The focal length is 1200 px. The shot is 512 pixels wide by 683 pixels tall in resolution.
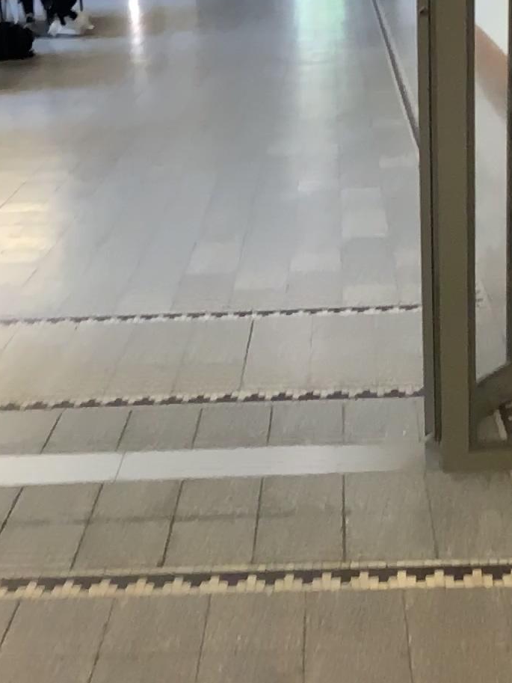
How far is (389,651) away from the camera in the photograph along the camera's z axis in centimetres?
232

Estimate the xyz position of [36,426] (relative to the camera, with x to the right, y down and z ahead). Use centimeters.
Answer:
(-61, 23, 336)

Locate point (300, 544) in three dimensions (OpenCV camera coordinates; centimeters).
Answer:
(10, 45, 268)

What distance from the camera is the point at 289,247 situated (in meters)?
4.65

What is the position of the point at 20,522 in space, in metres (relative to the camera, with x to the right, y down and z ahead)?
(-0.55, 0.42, 2.86)

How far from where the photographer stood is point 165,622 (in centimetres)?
245

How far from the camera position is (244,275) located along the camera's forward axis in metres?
4.41

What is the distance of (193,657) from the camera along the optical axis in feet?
7.69

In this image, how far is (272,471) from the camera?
3.01 m

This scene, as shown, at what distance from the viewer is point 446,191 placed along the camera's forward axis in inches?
107

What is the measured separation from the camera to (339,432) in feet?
10.5

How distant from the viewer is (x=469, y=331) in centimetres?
290
